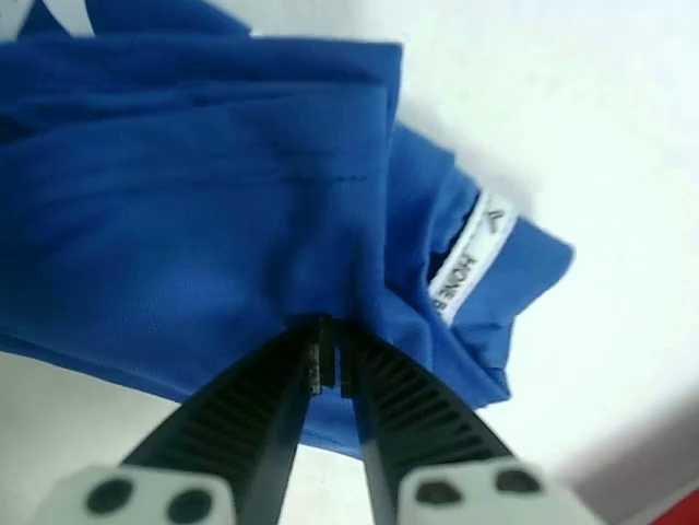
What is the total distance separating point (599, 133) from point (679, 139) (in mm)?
21

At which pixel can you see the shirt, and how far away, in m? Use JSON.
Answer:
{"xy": [198, 197], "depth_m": 0.128}

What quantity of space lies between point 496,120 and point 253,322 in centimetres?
8.4

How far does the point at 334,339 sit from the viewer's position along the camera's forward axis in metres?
0.130

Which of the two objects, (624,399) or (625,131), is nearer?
(625,131)

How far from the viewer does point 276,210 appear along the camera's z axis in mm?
128

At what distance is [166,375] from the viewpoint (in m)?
0.141

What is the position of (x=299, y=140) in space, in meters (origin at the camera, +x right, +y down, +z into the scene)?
(-0.010, -0.028, 0.118)

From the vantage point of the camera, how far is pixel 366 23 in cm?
12.0

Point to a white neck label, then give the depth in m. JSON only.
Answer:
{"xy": [464, 257], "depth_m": 0.126}

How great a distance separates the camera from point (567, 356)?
15.5cm

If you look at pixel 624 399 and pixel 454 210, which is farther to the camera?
pixel 624 399

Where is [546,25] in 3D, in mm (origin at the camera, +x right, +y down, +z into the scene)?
(49, -55, 119)

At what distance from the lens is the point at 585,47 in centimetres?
12.1

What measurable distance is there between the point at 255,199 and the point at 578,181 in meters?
0.086

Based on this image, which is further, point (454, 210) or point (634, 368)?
point (634, 368)

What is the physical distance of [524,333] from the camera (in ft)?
0.499

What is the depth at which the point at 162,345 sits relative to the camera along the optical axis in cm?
13.8

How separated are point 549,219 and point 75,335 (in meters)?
0.134
